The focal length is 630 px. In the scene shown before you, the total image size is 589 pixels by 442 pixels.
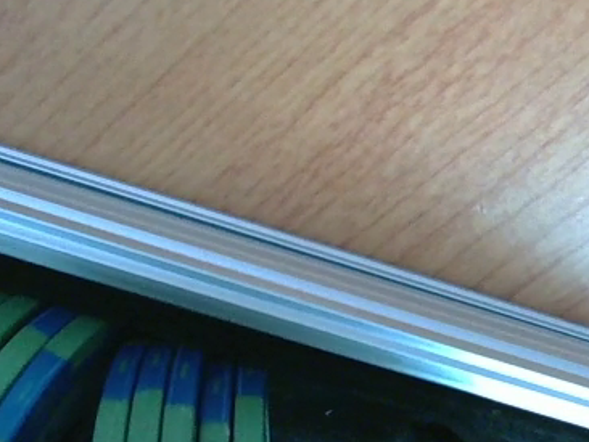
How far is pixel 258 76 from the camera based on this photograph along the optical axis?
9.3 centimetres

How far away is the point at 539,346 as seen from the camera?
84mm

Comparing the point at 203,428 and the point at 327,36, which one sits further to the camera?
the point at 327,36

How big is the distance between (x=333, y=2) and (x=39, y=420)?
2.63 inches

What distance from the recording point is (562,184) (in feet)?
0.32

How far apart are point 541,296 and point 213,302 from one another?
0.06m

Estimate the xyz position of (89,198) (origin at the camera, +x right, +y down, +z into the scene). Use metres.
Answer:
(-0.026, -0.003, 0.079)

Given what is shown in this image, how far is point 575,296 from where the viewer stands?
0.341ft

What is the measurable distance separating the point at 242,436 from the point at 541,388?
3.5 centimetres

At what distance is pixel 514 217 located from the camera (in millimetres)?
100

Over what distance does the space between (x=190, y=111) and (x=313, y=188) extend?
0.02 metres

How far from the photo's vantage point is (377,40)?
0.09 m

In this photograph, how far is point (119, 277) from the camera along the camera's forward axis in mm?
66

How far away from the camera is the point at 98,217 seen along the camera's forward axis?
70mm

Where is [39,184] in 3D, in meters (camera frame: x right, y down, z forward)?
(-0.032, -0.005, 0.078)

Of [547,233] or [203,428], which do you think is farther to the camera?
[547,233]

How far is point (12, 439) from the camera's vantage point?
6.2 centimetres

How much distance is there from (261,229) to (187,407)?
0.03 meters

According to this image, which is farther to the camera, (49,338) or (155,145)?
(155,145)

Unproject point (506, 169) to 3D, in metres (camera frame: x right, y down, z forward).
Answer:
(0.032, -0.008, 0.098)
